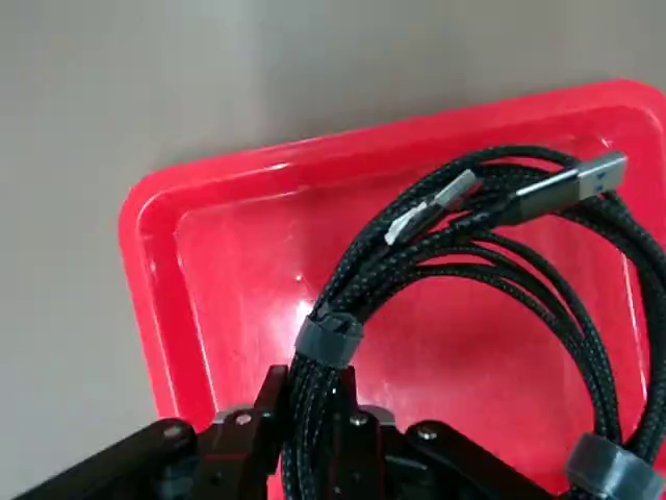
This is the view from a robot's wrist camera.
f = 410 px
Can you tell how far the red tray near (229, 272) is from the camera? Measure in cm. It's about 25.7 centimetres away.
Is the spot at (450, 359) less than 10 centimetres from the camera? No
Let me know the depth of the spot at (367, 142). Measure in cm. Close to 22.5 centimetres.
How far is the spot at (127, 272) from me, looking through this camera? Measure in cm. Estimated at 22.9 centimetres.
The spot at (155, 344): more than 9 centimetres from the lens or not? Yes
